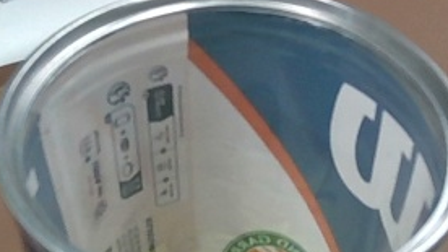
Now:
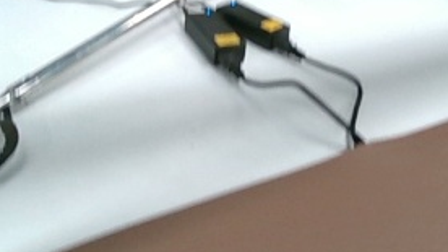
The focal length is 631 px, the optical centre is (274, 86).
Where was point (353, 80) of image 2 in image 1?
out of view
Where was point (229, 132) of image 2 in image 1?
out of view
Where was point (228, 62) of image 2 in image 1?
out of view
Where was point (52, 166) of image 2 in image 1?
out of view
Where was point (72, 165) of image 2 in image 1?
out of view
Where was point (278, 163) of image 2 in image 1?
out of view
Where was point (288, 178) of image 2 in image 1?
out of view
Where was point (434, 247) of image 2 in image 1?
out of view
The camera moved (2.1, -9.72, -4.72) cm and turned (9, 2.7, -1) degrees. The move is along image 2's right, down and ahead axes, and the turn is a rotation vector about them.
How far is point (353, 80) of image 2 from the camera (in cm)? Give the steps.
Match in image 1: out of view, so can't triangulate
Depth by eye ≈ 81.5 cm
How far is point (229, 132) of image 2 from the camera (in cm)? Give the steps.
Match in image 1: out of view, so can't triangulate
Depth by eye ≈ 68.5 cm
